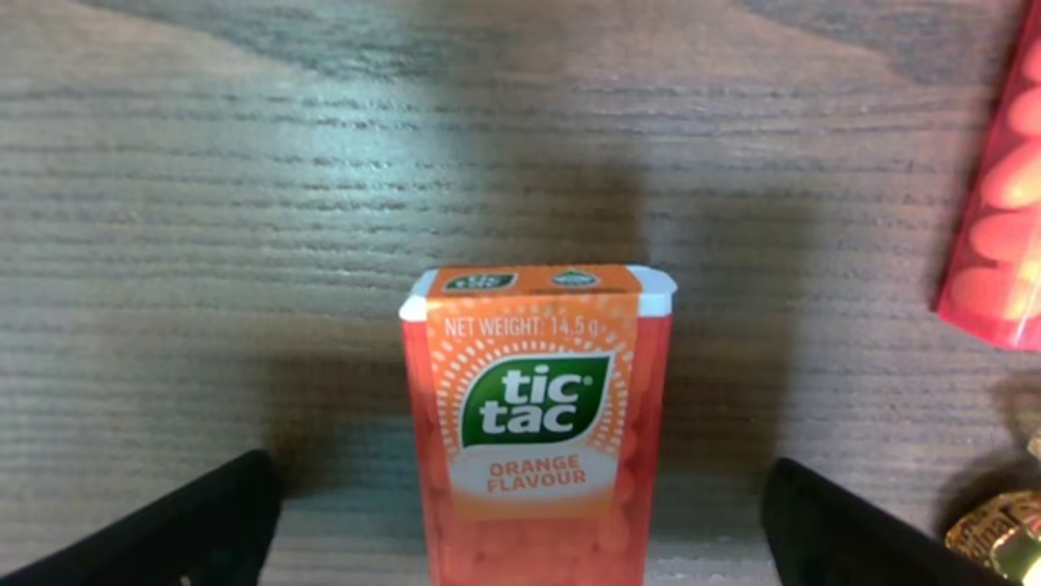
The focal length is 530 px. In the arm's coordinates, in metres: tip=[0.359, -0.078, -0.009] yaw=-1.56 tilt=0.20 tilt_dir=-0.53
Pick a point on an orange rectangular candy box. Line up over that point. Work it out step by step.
Orange rectangular candy box: at (537, 341)
Where the gripper would land: (510, 489)
Offset right in the image ≈ 0.004 m
Offset up in the image ≈ 0.036 m
Image right, in the arm's axes = (cos(yaw), sin(yaw)) = (cos(-1.56), sin(-1.56)) = (0.011, -1.000)
Image up, in the arm's axes = (-sin(yaw), cos(yaw)) = (1.000, 0.011)
Move = offset right × image right + offset up × image up = 0.004 × (0.011, -1.000) + 0.036 × (1.000, 0.011) = (0.036, -0.004) m
Target = tip + move = (0.359, -0.078) + (0.036, -0.004) = (0.395, -0.082) m
Distance to move = √(0.036² + (-0.004)²) = 0.036 m
Lined up already (within 0.02 m)? 0.036 ≥ 0.02, so no
